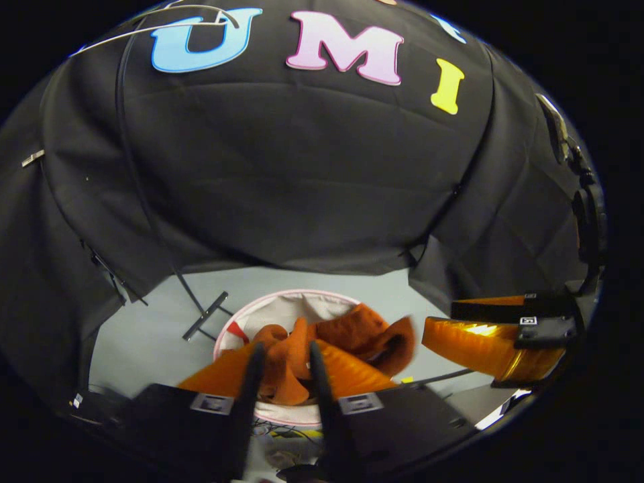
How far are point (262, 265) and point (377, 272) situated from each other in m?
0.61

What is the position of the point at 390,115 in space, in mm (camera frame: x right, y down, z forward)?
(224, -426, 518)

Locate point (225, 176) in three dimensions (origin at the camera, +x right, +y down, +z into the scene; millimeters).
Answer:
(-281, -223, 563)

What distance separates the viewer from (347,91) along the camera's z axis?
1.417 feet

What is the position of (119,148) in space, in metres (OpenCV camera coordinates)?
(-0.603, -0.345, 0.374)

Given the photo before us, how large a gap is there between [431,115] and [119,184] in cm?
110.5

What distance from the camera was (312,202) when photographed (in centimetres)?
72.1

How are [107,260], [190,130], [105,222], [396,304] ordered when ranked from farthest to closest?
[396,304]
[107,260]
[105,222]
[190,130]

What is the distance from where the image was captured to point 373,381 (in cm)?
8.6

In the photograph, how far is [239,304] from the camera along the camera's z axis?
93.8 centimetres

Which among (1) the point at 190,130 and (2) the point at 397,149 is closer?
(1) the point at 190,130

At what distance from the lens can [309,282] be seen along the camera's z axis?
107.3 centimetres

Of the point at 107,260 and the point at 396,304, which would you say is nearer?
the point at 107,260

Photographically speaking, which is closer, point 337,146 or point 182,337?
point 337,146

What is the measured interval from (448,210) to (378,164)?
0.54m

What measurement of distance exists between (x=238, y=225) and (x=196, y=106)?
1.579 ft

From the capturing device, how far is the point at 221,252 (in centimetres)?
83.4

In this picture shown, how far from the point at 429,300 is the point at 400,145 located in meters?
0.93

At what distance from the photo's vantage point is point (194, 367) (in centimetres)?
68.0

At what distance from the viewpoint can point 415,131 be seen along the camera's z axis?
1.891 feet

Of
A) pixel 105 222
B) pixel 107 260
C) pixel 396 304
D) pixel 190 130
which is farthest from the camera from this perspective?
pixel 396 304

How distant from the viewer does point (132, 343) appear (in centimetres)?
66.2

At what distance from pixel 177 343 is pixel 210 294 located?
34.6 centimetres
